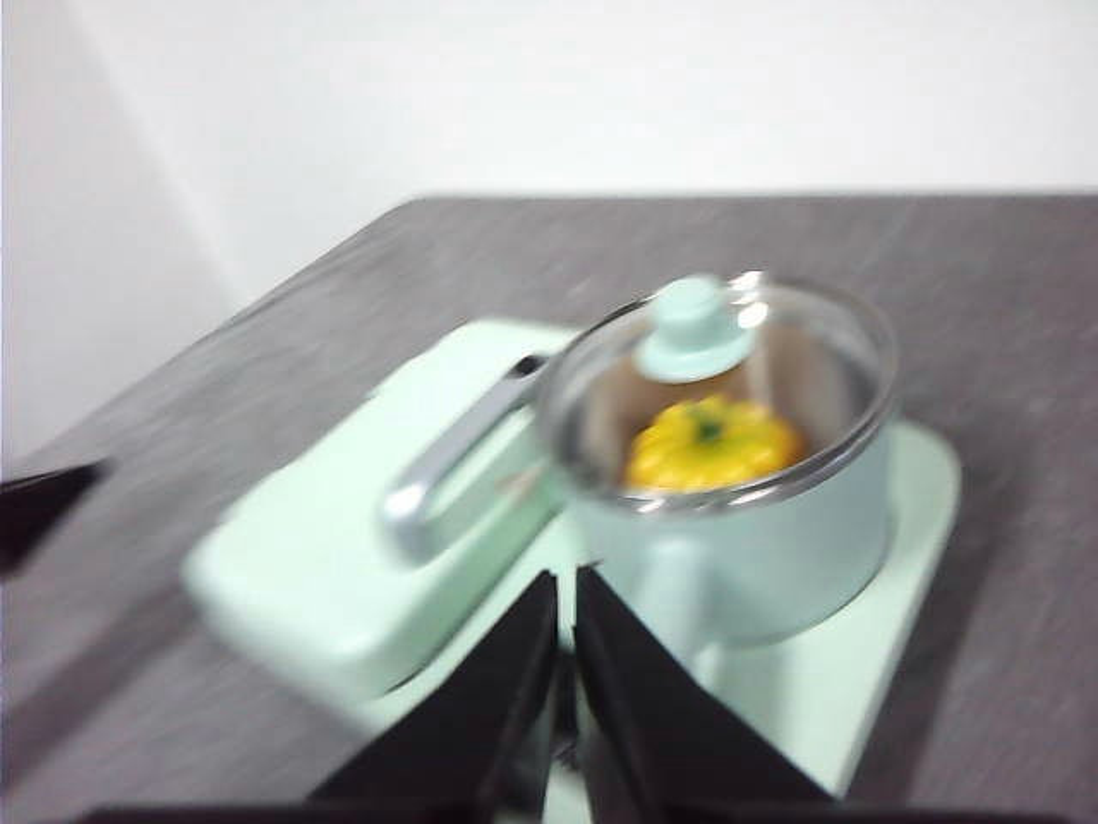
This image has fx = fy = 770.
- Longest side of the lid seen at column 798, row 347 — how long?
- 15.2 centimetres
